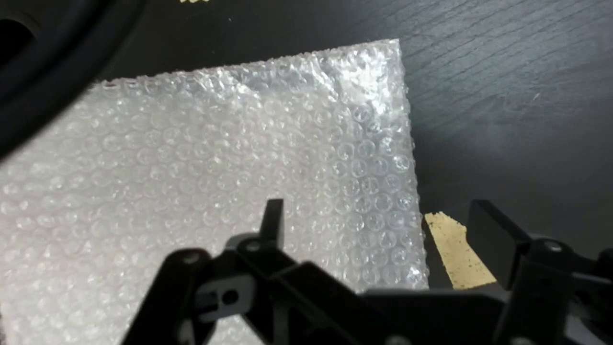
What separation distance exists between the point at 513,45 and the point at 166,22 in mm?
220

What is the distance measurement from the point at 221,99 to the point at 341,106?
3.13 inches

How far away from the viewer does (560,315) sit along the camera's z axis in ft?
0.260

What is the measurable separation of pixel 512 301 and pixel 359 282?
0.469ft

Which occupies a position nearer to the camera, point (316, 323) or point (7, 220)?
point (316, 323)

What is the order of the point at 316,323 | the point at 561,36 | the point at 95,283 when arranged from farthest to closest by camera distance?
the point at 95,283, the point at 561,36, the point at 316,323

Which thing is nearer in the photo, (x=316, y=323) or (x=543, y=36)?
(x=316, y=323)

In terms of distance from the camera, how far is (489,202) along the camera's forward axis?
0.150m

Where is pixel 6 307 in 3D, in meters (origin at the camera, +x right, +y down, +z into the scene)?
(-0.198, 0.088, 0.230)

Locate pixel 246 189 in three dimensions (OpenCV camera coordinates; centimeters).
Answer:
(-4.1, 1.0, 23.1)

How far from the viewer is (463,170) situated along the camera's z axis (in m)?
0.206

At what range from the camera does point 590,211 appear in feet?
0.636

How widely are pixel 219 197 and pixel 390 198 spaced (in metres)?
0.110

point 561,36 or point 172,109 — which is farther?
point 172,109

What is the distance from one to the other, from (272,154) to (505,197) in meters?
0.141

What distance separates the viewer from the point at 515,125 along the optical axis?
19.8 centimetres

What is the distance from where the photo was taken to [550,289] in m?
0.088

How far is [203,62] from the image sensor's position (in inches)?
9.44

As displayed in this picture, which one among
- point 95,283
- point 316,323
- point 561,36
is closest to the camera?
point 316,323

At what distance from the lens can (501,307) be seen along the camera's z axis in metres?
0.088

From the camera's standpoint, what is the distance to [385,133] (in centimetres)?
21.1

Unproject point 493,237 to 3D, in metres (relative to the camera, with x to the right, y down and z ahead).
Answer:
(0.072, 0.025, 0.138)

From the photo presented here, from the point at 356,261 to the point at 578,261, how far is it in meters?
0.123
